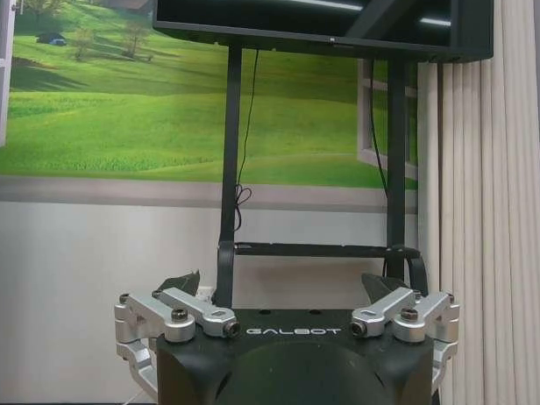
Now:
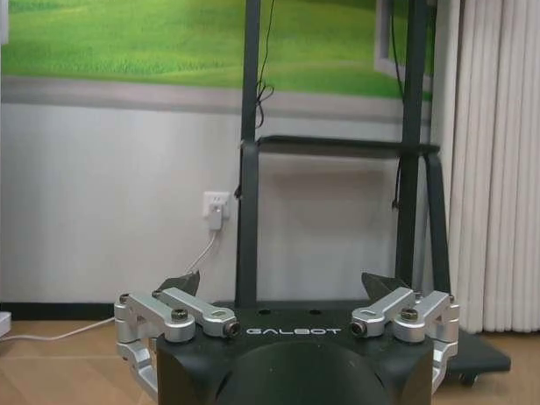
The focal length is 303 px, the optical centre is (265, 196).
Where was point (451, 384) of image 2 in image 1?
out of view
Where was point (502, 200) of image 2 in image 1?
[496, 297]
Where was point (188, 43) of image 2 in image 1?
[172, 140]
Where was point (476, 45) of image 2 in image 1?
[457, 139]
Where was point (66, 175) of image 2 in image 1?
[49, 270]
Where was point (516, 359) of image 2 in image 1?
out of view
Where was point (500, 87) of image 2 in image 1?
[485, 180]
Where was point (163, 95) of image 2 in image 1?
[147, 190]
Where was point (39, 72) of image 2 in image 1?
[31, 171]
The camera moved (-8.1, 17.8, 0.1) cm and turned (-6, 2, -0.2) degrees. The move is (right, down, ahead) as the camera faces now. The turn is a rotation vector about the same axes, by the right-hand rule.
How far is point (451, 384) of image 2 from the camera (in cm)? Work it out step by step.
Match in image 1: out of view, so can't triangulate
Depth ≈ 64.8 cm
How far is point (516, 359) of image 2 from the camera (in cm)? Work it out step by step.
Match in image 1: out of view, so can't triangulate
Depth ≈ 75.9 cm
